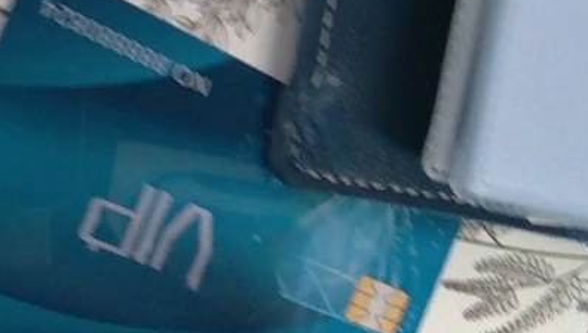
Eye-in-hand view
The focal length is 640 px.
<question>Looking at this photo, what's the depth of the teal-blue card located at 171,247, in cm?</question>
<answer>Approx. 9.8 cm.</answer>
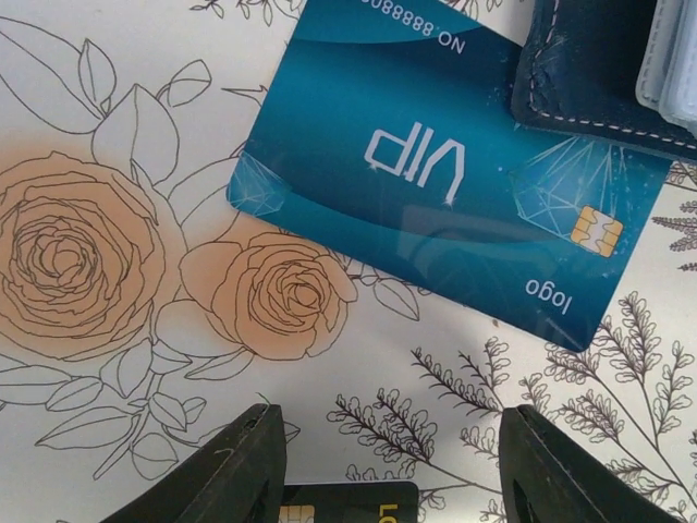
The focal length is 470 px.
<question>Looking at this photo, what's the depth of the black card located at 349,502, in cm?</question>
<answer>Approx. 10.3 cm.</answer>
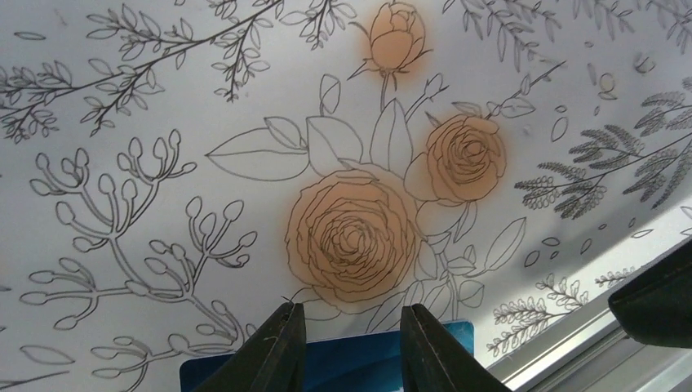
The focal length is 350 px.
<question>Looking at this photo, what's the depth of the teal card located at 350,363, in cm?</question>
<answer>Approx. 10.2 cm.</answer>
